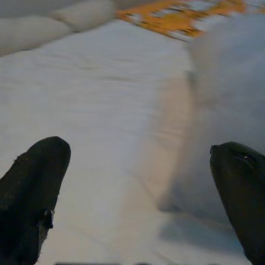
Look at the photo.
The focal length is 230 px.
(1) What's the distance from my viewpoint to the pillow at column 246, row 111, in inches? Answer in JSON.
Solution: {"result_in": 8.6}
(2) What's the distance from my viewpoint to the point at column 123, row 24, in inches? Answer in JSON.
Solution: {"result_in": 37.8}
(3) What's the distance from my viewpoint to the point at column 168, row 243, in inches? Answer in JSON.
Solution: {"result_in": 10.5}
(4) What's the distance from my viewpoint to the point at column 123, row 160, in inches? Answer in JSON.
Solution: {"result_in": 14.8}
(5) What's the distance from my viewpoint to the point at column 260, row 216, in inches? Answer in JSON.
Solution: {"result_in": 2.8}
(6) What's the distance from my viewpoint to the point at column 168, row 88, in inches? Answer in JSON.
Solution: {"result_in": 21.0}
